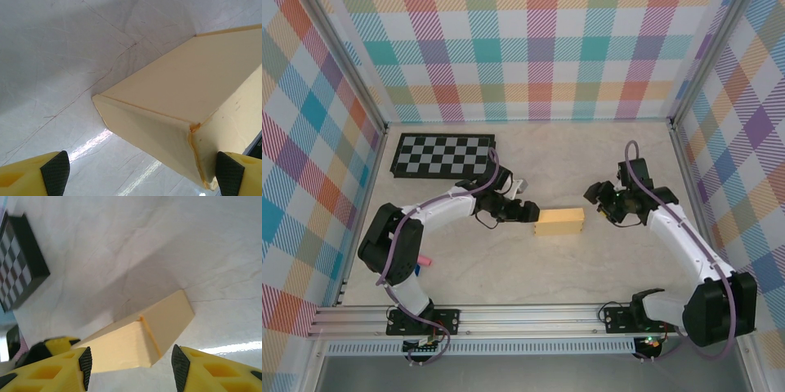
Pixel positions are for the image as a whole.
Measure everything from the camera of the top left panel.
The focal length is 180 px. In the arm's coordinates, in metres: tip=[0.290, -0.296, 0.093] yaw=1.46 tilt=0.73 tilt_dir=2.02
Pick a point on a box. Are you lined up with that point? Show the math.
Box: pixel (189, 96)
Spot straight below the gripper: (85, 128)
Error right in the image ≈ 0.027 m
Error up in the image ≈ 0.032 m
Image right, in the arm's axes = (cos(yaw), sin(yaw)) = (cos(1.46), sin(1.46)) = (0.111, 0.994)
Image up, in the arm's axes = (-sin(yaw), cos(yaw)) = (-0.994, 0.111)
Move = error right · image right + error up · image up = 0.027 · (0.111, 0.994) + 0.032 · (-0.994, 0.111) = (-0.029, 0.030) m
Target = tip + move = (0.290, -0.296) + (-0.029, 0.030) = (0.261, -0.266) m
Distance to move = √((-0.029)² + 0.030²) = 0.042 m
Lined up (within 0.02 m)? 0.042 ≥ 0.02, so no
